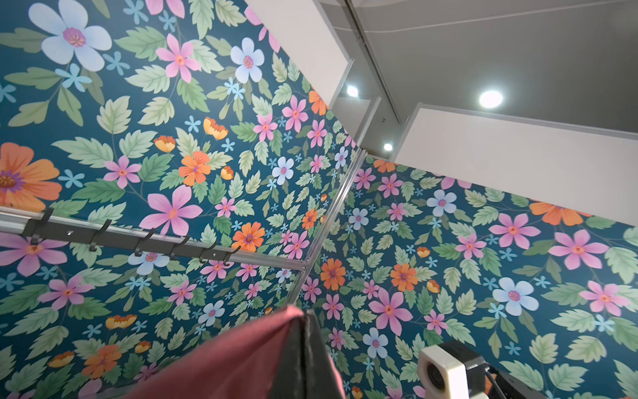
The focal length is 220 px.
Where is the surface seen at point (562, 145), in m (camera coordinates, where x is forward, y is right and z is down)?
(0.654, 0.753, -0.156)

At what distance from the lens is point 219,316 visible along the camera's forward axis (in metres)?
0.764

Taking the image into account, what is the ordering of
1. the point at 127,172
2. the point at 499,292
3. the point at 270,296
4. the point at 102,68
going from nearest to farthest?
the point at 102,68 < the point at 127,172 < the point at 499,292 < the point at 270,296

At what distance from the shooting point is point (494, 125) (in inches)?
30.03

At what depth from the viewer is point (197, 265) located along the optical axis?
644 mm

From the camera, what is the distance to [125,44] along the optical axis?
388 millimetres

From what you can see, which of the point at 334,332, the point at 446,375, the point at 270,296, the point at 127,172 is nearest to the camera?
the point at 446,375

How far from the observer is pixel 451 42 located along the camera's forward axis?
1.571 metres

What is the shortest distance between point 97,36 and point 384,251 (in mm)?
891

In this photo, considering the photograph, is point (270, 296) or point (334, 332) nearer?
point (334, 332)

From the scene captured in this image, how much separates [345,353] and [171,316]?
597 millimetres

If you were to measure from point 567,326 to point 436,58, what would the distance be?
6.005 feet

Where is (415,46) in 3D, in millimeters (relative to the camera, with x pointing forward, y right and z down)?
(1722, 849, -1133)

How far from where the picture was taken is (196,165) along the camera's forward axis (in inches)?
21.16

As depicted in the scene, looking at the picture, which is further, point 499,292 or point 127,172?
point 499,292

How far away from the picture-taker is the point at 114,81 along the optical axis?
1.296 ft

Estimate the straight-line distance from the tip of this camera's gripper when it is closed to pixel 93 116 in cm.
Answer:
51.8

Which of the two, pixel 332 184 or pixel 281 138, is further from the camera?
pixel 332 184

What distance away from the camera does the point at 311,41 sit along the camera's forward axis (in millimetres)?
735

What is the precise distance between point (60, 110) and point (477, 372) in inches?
25.34

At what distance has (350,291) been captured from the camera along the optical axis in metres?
0.863

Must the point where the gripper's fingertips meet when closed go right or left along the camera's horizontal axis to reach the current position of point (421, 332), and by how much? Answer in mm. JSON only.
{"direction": "right", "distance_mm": 363}

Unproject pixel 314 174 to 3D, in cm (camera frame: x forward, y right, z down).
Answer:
(83.3, 2.9, -9.9)

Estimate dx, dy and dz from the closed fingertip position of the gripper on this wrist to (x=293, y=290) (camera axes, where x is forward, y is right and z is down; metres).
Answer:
(0.898, -0.058, 0.316)

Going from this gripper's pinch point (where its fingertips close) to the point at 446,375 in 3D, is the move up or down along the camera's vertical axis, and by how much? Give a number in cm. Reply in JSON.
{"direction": "down", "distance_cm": 8.6}

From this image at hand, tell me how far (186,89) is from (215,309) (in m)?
0.625

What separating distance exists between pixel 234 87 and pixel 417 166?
2.350 feet
